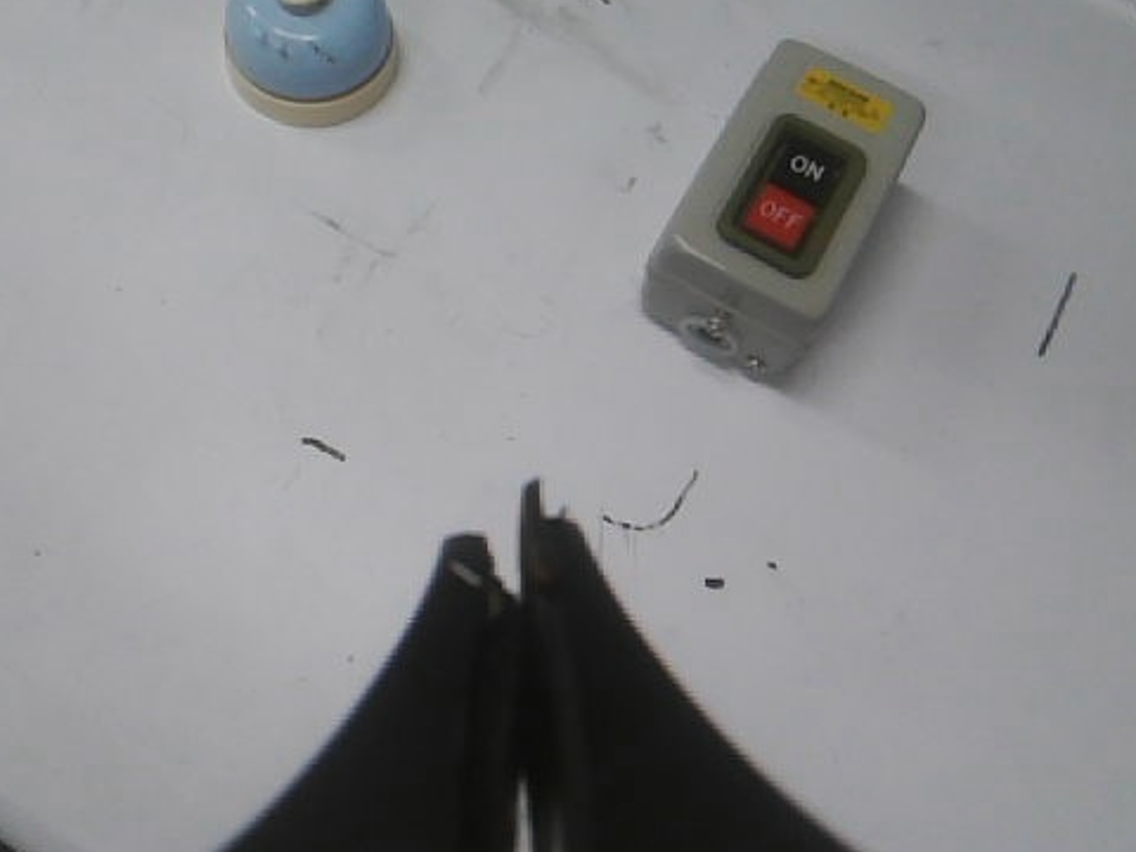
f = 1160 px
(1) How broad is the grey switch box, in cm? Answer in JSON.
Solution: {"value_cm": 5.5}
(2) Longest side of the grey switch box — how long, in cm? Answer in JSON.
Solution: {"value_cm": 10.7}
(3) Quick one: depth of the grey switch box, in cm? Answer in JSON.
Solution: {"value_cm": 35.6}
